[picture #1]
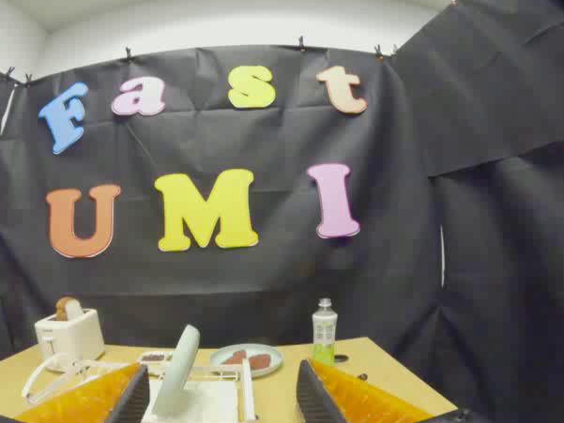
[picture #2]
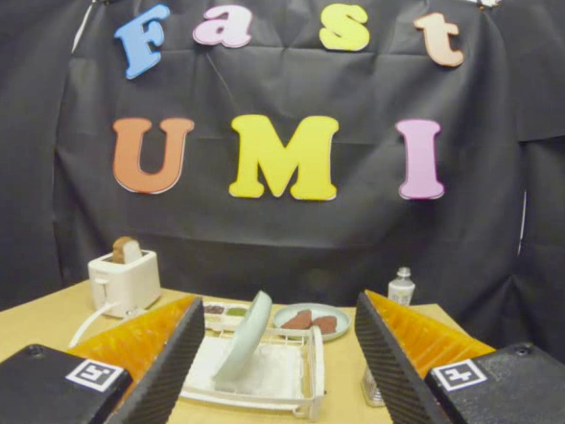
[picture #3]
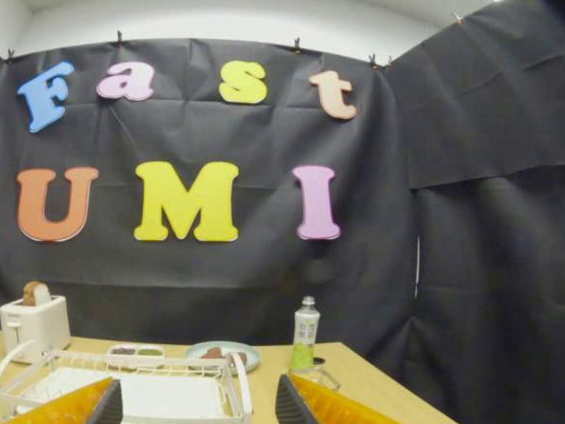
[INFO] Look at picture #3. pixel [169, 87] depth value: 108.1 centimeters
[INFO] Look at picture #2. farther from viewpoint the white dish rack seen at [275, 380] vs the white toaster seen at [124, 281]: the white toaster
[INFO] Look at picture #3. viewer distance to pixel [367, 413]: 9.4 centimeters
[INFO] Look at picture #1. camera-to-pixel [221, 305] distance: 95.3 centimeters
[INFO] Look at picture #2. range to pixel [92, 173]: 97.8 centimeters
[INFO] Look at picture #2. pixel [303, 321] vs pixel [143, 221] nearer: pixel [303, 321]
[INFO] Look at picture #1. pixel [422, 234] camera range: 106.2 centimeters
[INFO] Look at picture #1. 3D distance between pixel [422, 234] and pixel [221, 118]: 90.8 centimeters
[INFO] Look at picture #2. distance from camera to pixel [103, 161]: 99.1 centimeters
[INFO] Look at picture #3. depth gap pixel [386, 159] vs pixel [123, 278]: 33.4 centimeters
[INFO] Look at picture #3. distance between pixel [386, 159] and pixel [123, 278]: 110.9 centimeters
